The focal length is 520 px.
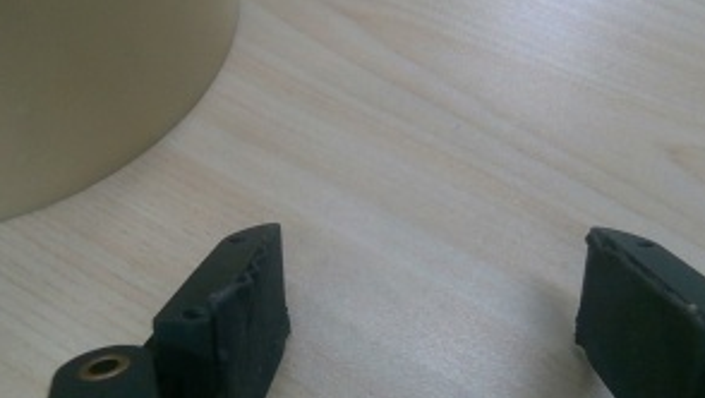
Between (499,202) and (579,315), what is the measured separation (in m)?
0.032

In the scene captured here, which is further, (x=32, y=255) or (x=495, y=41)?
(x=495, y=41)

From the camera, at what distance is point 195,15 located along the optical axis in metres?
0.128

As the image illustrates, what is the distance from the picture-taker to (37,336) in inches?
4.32

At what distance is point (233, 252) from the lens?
0.082 m

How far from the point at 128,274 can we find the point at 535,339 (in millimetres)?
88

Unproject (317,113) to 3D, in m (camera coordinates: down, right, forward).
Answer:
(-0.022, -0.009, 0.135)

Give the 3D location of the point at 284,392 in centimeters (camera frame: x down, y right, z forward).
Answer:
(3.8, -1.3, 10.3)

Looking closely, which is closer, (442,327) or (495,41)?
(442,327)

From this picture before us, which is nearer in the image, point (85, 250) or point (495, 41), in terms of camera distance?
point (85, 250)

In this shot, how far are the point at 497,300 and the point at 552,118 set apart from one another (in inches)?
2.07

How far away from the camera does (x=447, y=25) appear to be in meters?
0.149

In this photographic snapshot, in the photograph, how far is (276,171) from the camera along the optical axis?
0.127 m

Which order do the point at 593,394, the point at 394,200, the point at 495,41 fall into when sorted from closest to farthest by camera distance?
the point at 593,394
the point at 394,200
the point at 495,41

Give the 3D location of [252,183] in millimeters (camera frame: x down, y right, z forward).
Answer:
(-4, -23, 126)

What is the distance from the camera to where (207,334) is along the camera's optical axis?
0.064 meters

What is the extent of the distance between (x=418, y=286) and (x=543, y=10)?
0.094 meters

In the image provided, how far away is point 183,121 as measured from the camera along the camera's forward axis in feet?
0.443

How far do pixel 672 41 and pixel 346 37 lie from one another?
0.093 metres

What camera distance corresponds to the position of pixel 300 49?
0.146 m

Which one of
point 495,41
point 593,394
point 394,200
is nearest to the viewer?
point 593,394

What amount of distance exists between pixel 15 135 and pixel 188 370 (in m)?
0.071

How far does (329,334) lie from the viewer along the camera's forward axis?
0.108 meters
